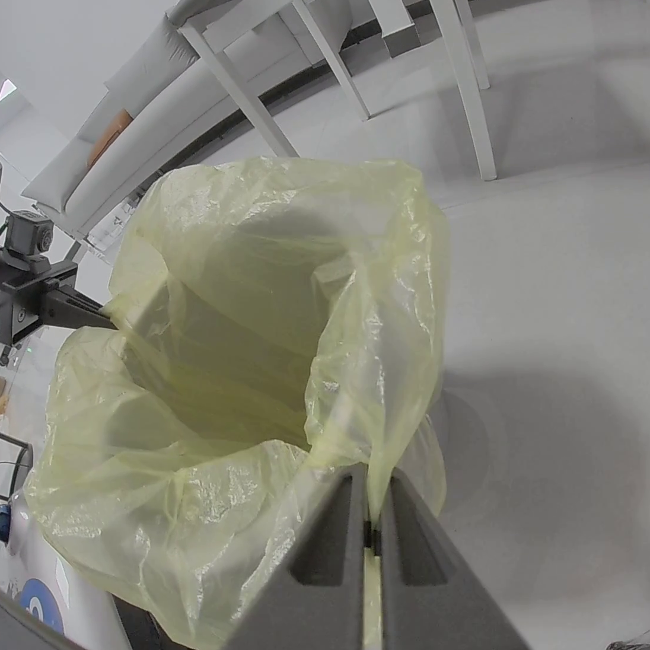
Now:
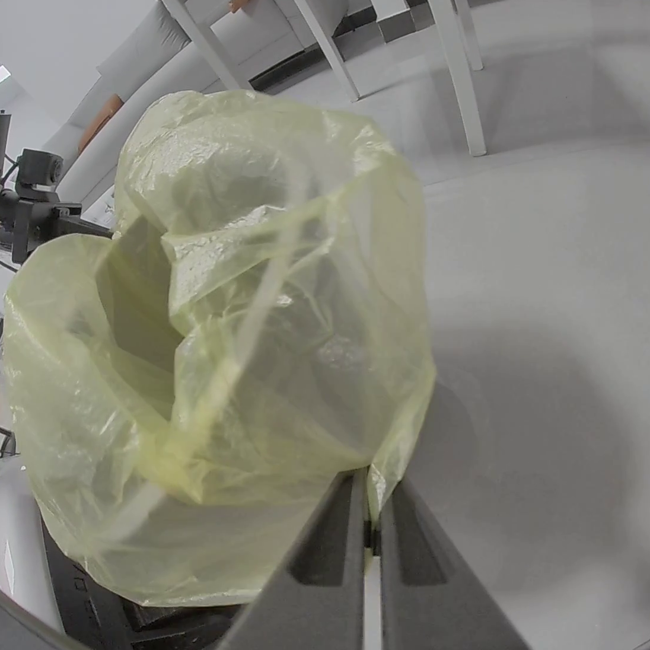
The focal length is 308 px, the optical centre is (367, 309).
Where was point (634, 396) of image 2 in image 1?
[635, 411]
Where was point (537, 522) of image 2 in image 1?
[548, 525]
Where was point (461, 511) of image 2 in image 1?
[480, 516]
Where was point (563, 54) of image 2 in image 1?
[567, 70]
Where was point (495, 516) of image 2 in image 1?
[510, 520]
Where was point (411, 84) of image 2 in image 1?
[420, 103]
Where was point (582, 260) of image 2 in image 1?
[587, 284]
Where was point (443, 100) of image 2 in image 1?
[453, 121]
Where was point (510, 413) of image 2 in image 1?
[523, 428]
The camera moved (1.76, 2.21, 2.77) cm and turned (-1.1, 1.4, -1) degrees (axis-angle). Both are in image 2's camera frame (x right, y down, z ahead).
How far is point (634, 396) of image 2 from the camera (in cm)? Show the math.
In image 1: (635, 411)
Lens distortion: too large to triangulate
Depth ≈ 20.4 cm
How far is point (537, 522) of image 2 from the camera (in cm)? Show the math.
In image 1: (548, 525)
Lens distortion: too large to triangulate
Depth ≈ 19.4 cm
